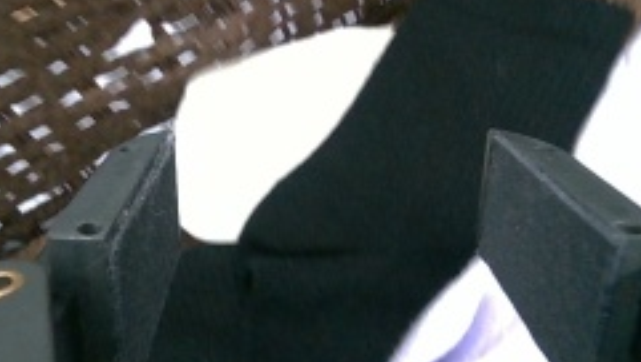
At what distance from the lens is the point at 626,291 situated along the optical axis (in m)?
0.073

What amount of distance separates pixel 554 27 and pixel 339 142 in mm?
82

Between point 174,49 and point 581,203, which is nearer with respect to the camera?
point 581,203

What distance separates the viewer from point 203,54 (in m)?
0.203

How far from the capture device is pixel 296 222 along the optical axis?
0.184m

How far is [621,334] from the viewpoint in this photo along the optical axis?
0.075 metres

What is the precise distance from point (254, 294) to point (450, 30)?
4.41 inches

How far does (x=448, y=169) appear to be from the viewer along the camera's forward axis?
0.623ft

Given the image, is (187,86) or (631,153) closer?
(631,153)

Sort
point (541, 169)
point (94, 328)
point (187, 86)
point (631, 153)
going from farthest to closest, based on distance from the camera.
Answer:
1. point (187, 86)
2. point (631, 153)
3. point (541, 169)
4. point (94, 328)

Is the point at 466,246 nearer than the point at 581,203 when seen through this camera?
No

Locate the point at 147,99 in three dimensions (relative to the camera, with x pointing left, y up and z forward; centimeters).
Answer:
(6.3, 2.9, 20.2)

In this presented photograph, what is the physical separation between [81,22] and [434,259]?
132mm

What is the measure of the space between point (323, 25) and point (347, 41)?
1.7cm

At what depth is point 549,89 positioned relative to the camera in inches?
7.57

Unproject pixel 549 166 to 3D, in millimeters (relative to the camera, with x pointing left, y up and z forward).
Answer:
(-35, 2, 92)

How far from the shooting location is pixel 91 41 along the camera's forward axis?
0.175 meters

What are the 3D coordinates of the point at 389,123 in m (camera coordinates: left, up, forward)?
(-0.023, 0.019, 0.196)

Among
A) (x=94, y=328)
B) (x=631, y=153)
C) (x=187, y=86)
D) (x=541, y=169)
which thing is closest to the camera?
(x=94, y=328)

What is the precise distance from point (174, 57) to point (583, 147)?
138 millimetres

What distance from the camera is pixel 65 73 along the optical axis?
17.7cm

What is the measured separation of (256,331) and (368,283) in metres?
0.037

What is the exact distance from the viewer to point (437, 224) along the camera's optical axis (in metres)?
0.186
